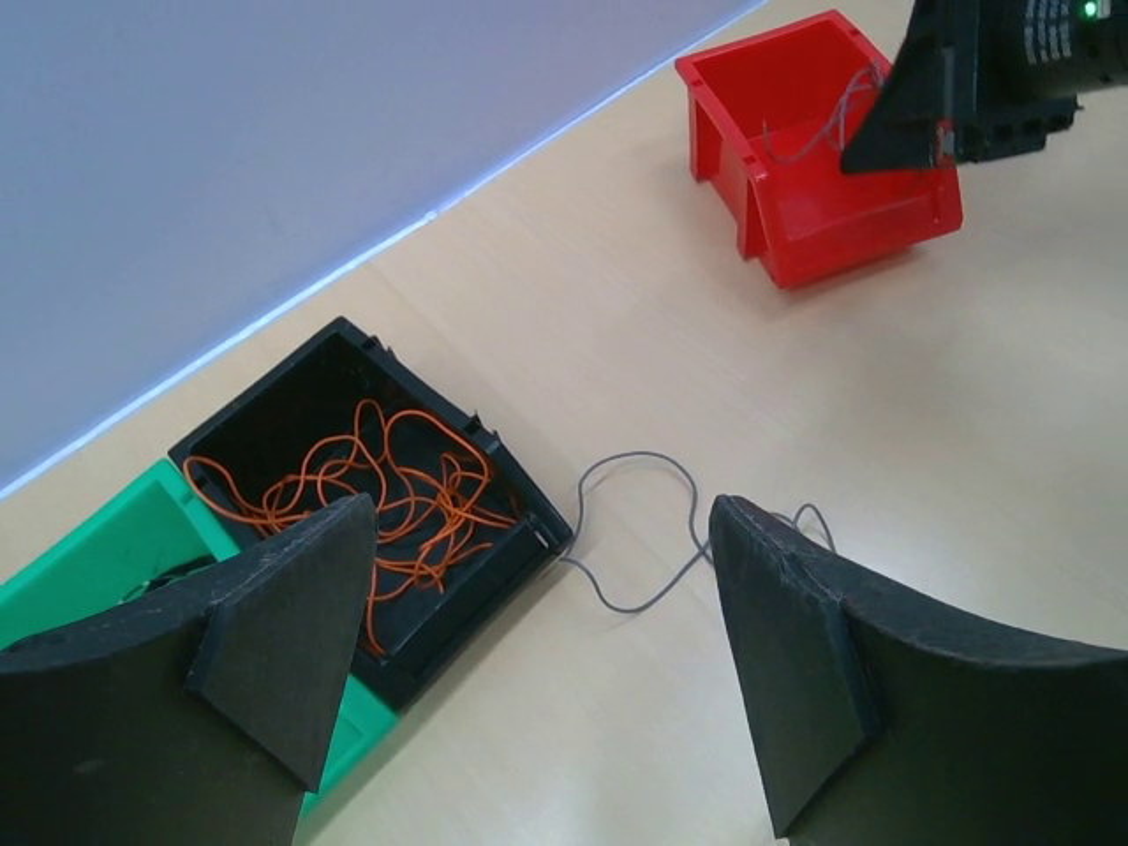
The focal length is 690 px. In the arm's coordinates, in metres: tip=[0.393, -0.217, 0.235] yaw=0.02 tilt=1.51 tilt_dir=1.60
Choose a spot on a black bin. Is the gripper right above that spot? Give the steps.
Black bin: at (249, 402)
Where the gripper would land: (643, 731)
Offset right in the image ≈ -0.194 m
Offset up in the image ≈ 0.156 m
Image right, in the arm's axes = (cos(yaw), sin(yaw)) = (cos(0.02), sin(0.02)) = (1.000, 0.020)
Image up, in the arm's axes = (-sin(yaw), cos(yaw)) = (-0.020, 1.000)
Move = offset right * image right + offset up * image up = -0.194 * (1.000, 0.020) + 0.156 * (-0.020, 1.000) = (-0.197, 0.152) m
Goal = tip + move = (0.393, -0.217) + (-0.197, 0.152) = (0.196, -0.065) m
Length of the move = sqrt((-0.197)^2 + 0.152^2) = 0.249 m
Lined up (within 0.02 m)? 0.249 >= 0.02, so no
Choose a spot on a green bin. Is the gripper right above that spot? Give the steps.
Green bin: at (87, 552)
Where the gripper would land: (643, 731)
Offset right in the image ≈ -0.270 m
Offset up in the image ≈ 0.079 m
Image right, in the arm's axes = (cos(yaw), sin(yaw)) = (cos(0.02), sin(0.02)) = (1.000, 0.020)
Image up, in the arm's axes = (-sin(yaw), cos(yaw)) = (-0.020, 1.000)
Move = offset right * image right + offset up * image up = -0.270 * (1.000, 0.020) + 0.079 * (-0.020, 1.000) = (-0.272, 0.074) m
Goal = tip + move = (0.393, -0.217) + (-0.272, 0.074) = (0.121, -0.143) m
Length of the move = sqrt((-0.272)^2 + 0.074^2) = 0.282 m
Lined up (within 0.02 m)? 0.282 >= 0.02, so no
